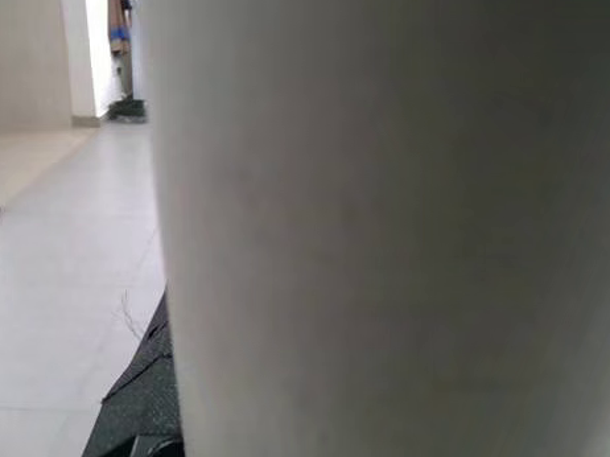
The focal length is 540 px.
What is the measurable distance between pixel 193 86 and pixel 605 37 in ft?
0.12

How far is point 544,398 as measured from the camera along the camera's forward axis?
0.190ft

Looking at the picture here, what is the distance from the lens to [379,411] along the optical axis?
59 mm

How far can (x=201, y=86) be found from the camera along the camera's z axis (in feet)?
0.17

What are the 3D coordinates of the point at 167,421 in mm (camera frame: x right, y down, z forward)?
(-18, 25, 70)

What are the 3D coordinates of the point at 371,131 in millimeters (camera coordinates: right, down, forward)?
(6, -9, 48)

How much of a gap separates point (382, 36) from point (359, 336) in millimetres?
29

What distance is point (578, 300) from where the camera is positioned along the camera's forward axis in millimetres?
54

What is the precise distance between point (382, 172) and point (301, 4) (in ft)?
0.05

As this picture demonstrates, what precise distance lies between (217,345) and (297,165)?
0.94 inches

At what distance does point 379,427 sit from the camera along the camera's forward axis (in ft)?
0.20

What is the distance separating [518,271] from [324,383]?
0.02m

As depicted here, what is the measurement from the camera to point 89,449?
0.231ft

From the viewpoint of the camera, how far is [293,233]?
5.5cm

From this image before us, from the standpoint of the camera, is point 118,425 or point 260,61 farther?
point 118,425

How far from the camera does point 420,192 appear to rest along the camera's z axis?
50 mm

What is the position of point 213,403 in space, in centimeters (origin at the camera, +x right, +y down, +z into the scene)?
(-1.1, 2.1, 6.5)

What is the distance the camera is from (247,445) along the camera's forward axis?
63 millimetres

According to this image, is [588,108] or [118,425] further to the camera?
[118,425]
